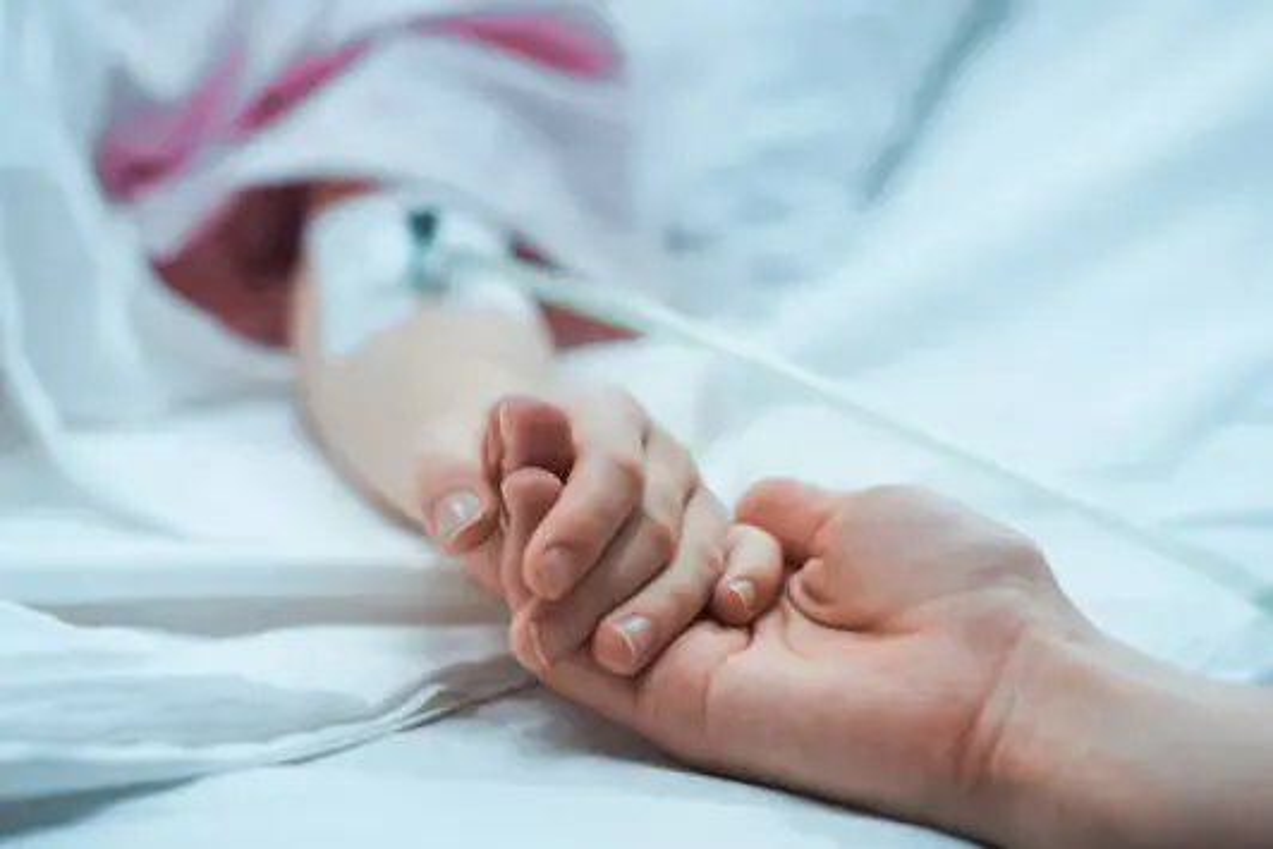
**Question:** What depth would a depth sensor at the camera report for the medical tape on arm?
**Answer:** about 85.4 centimetres

